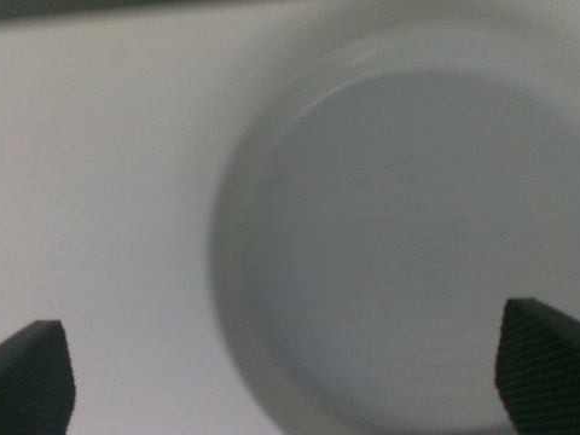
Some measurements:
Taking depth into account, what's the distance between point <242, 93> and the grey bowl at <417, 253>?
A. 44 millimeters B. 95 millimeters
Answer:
B
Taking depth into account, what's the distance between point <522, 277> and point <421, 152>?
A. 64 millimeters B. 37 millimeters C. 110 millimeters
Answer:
A
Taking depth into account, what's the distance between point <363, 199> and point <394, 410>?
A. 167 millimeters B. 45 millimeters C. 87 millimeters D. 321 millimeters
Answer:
C
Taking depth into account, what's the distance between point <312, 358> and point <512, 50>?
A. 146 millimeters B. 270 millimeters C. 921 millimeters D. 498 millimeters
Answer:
A
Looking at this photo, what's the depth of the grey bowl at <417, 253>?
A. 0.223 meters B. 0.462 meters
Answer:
A
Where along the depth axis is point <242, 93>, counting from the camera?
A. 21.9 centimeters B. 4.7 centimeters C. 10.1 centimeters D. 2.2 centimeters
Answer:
A
